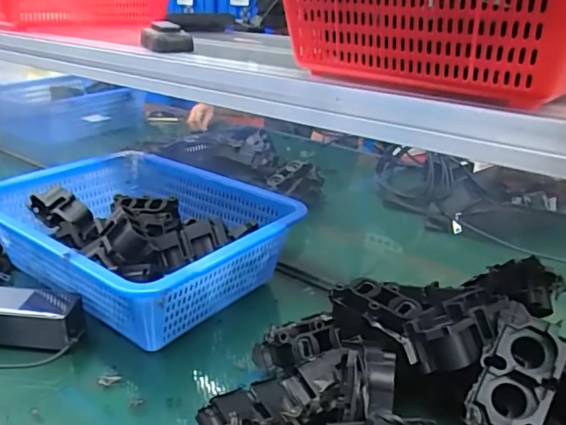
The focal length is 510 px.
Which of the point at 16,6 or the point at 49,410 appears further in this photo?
the point at 16,6

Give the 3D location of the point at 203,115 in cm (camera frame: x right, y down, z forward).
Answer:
(-23.9, -28.6, 151.1)

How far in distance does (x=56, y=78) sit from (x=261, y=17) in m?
0.63

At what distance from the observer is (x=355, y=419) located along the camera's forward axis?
1.366ft

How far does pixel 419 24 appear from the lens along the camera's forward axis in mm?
400

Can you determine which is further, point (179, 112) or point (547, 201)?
point (179, 112)

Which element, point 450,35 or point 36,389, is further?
point 36,389

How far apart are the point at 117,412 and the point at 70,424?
0.05 meters

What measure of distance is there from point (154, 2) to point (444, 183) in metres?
0.68

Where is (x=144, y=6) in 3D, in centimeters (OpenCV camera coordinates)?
(-27.0, -39.8, 99.9)

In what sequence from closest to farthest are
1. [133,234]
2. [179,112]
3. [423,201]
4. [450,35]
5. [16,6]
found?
[450,35] < [133,234] < [16,6] < [423,201] < [179,112]

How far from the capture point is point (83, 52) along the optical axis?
0.69 meters

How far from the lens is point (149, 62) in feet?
2.03

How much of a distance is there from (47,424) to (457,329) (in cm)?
39.8

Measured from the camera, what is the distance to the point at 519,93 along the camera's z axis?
0.37 metres

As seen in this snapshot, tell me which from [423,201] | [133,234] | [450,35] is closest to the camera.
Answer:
[450,35]

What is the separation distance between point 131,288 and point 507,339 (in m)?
0.35

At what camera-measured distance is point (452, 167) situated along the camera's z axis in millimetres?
1086

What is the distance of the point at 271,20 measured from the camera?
1382 mm

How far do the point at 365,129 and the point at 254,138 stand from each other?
2.532 ft

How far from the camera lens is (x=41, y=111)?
5.029 feet

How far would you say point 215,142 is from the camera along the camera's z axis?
110.9 cm

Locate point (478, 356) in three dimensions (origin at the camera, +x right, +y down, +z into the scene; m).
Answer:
(0.170, 0.126, 0.442)
